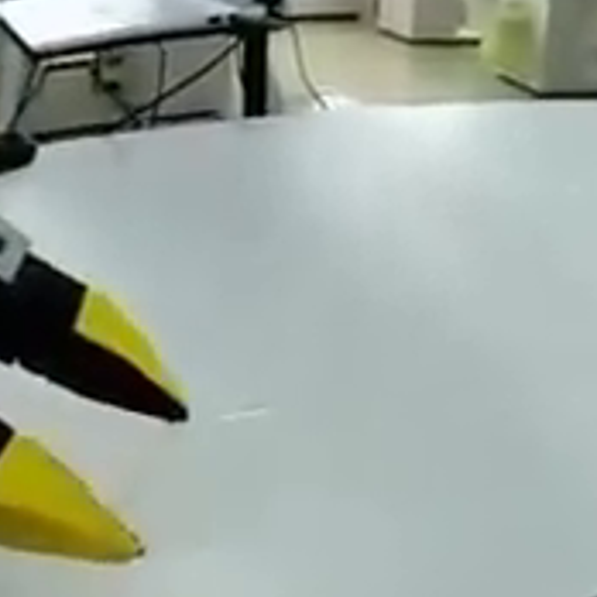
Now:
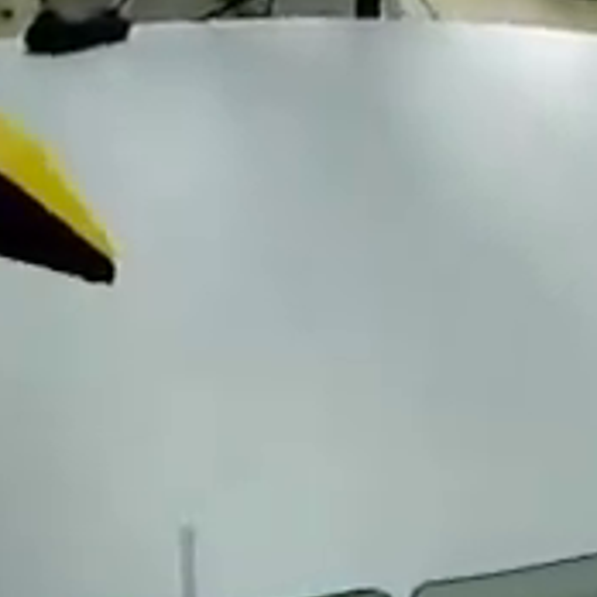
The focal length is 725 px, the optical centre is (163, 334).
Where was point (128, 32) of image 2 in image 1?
[35, 155]
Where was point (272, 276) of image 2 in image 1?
[219, 401]
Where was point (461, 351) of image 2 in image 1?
[403, 450]
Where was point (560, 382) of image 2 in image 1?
[496, 463]
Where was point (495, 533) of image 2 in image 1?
out of view
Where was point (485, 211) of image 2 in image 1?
[402, 307]
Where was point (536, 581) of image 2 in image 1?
out of view
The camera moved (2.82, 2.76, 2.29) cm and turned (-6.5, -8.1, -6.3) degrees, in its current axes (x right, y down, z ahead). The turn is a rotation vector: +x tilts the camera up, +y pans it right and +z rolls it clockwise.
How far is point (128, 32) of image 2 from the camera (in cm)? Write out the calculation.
In image 1: (35, 155)
Lens distortion: too large to triangulate
Depth by eye ≈ 64.6 cm
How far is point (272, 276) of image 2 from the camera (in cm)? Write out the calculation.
In image 1: (219, 401)
Lens distortion: small
Without the rotation = (219, 401) rotated by (6.5, 8.1, 6.3) degrees = (320, 331)
Shift in y = 331 − 276 = 55 px
Pixels from centre = 331 − 334 = -3 px
Depth = (focal length × move down − pixels from centre × move ahead) / shift = (725 × 2.76 − (-3) × 2.29) / 55 = (2001 − (-6.87)) / 55 = 2007.87 / 55 = 36.5 cm
